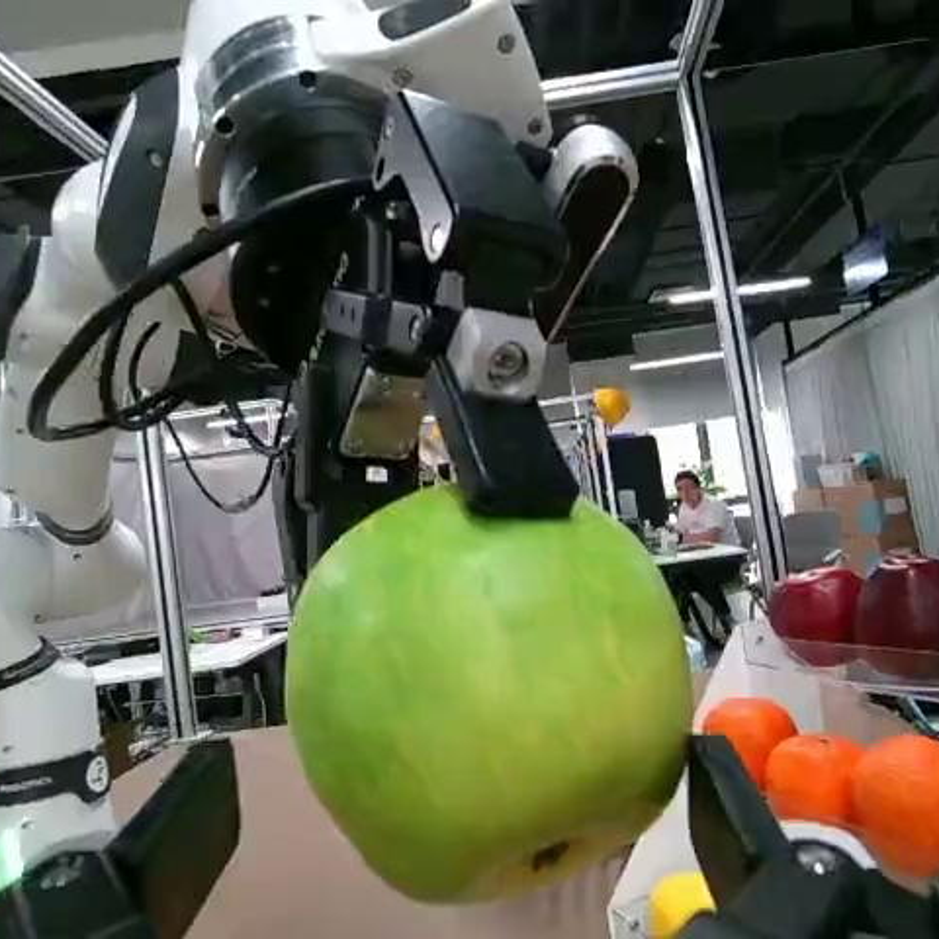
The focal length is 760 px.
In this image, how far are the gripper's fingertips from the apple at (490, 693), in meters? roughly 0.041 m
